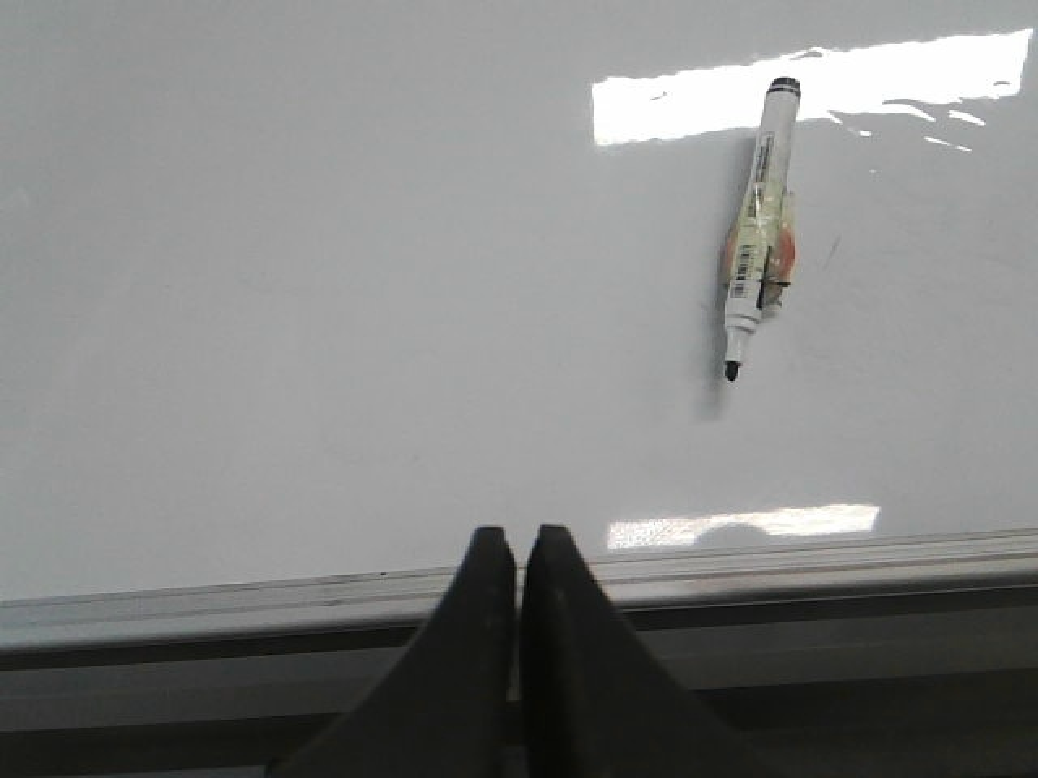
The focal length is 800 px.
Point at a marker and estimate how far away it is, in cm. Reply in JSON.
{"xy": [758, 243], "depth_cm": 32.8}
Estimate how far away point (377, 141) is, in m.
0.376
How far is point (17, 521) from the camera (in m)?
0.330
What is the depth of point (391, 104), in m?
0.382
